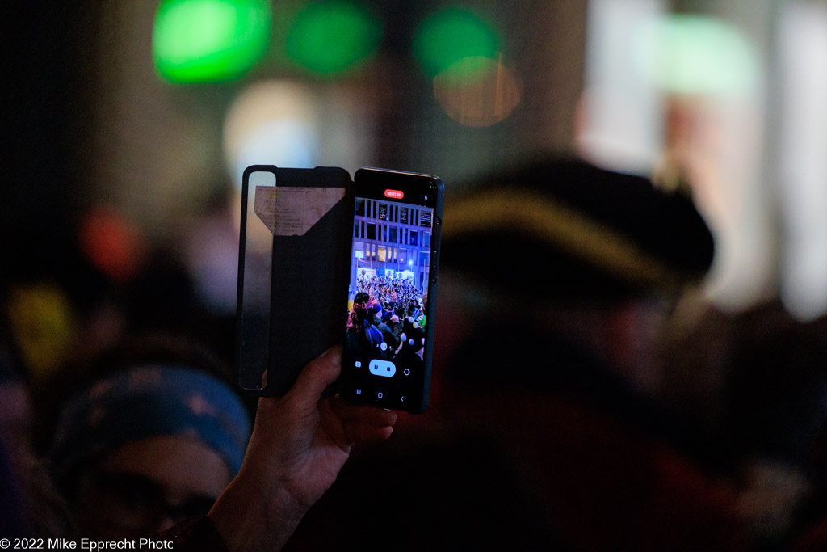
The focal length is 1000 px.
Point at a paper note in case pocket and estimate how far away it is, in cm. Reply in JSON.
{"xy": [294, 207], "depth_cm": 69.0}
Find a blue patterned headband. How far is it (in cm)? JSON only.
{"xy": [152, 415], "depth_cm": 81.9}
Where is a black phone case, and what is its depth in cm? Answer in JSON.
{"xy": [297, 288], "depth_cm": 69.6}
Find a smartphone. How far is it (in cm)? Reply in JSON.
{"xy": [392, 289], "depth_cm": 67.7}
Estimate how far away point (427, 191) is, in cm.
67.9
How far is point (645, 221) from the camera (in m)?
0.929
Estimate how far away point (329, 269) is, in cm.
69.2
